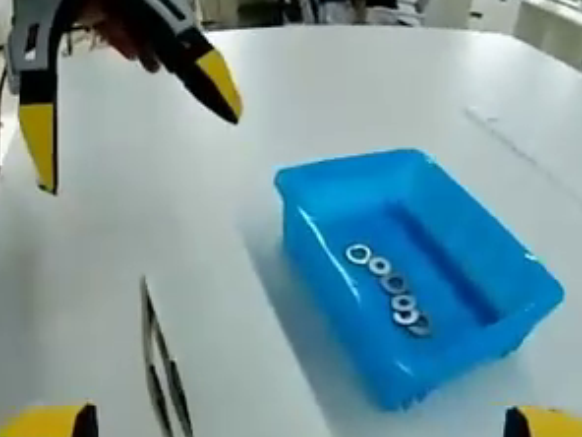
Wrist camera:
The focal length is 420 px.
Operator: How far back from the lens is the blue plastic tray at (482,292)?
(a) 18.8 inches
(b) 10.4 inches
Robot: (b) 10.4 inches
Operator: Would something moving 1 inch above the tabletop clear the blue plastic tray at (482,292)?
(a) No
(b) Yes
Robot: (a) No
